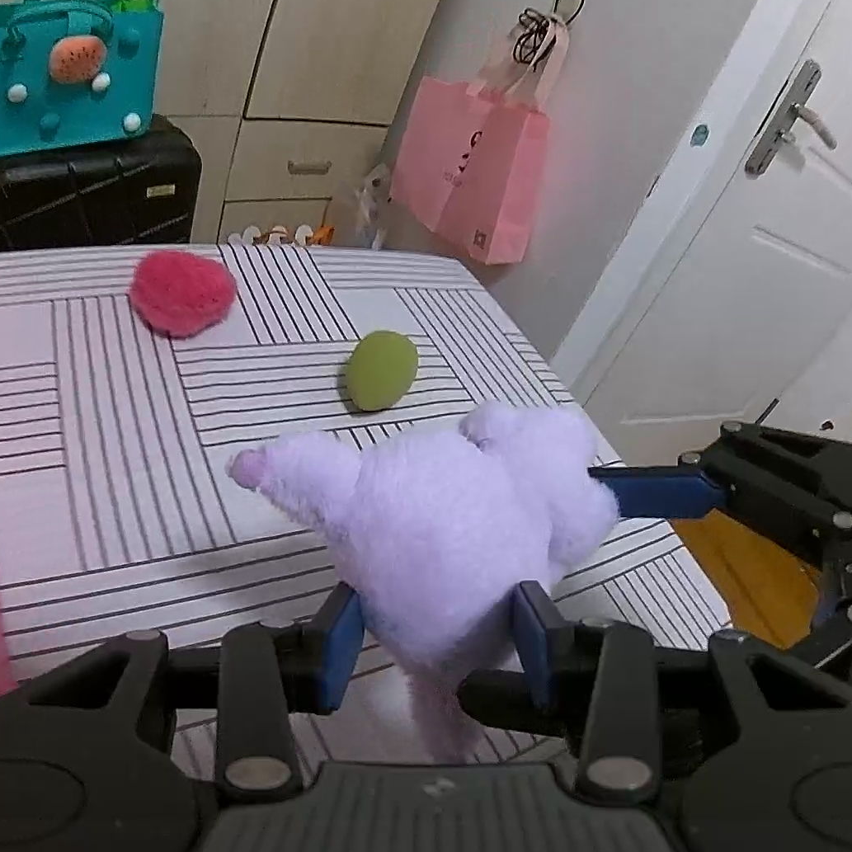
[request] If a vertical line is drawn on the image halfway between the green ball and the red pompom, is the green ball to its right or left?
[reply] right
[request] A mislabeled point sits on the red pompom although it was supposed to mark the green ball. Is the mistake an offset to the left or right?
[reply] left
